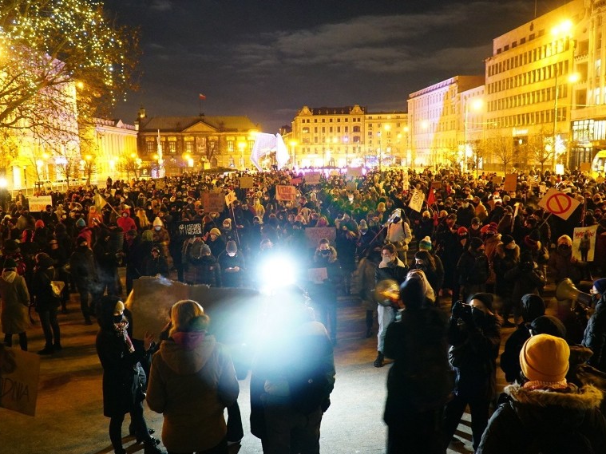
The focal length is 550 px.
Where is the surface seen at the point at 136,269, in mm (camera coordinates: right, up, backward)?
(-3277, -832, -10926)

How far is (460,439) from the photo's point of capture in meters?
5.48

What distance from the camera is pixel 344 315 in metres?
10.1

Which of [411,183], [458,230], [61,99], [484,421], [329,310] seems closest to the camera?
[484,421]

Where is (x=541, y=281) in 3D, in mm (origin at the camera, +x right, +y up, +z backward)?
(3583, -815, -8198)

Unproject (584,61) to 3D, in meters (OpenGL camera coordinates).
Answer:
(29.13, 17.13, -56.50)

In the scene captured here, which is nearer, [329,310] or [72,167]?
[329,310]

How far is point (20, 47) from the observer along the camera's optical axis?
42.4 ft

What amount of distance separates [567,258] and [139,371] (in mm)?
7030

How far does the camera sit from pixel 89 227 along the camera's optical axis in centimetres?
1265

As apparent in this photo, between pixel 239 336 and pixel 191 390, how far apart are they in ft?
8.24

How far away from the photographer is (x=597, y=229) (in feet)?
34.0

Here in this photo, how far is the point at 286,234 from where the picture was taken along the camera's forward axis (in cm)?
1354

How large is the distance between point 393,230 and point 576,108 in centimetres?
5470

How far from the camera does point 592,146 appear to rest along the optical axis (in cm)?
5164

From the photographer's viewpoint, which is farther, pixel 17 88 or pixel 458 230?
pixel 17 88

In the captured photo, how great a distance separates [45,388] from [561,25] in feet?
117

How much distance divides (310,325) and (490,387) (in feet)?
6.65

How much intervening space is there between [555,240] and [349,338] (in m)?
9.05

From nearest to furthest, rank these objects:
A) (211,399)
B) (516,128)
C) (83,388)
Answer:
(211,399)
(83,388)
(516,128)

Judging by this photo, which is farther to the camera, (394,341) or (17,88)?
(17,88)

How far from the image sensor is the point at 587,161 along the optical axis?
5251 cm

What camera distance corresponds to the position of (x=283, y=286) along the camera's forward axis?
404cm
